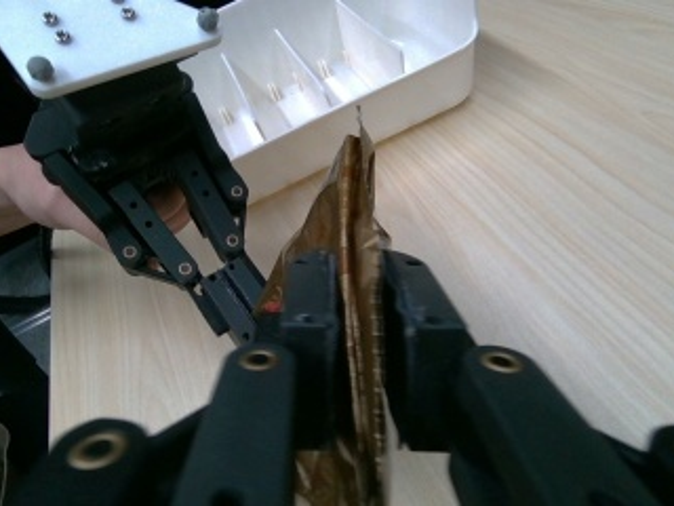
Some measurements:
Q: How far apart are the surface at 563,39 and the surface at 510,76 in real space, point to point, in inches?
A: I'd say 2.3 inches.
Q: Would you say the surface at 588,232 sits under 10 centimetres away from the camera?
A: No
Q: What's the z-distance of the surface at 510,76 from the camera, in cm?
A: The camera is 35.9 centimetres from the surface at 510,76.
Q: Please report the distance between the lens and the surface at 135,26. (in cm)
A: 15.2 centimetres from the camera.
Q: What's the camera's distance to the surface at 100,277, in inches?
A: Depth: 13.5 inches.
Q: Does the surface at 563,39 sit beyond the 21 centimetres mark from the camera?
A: Yes
